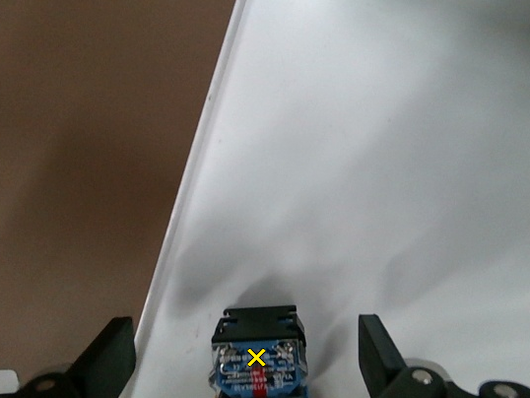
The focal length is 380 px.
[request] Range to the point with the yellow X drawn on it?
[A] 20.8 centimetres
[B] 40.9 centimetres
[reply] [A] 20.8 centimetres
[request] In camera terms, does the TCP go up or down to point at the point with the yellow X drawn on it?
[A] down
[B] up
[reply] [A] down
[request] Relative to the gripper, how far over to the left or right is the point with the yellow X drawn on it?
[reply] Right: 0.3 centimetres
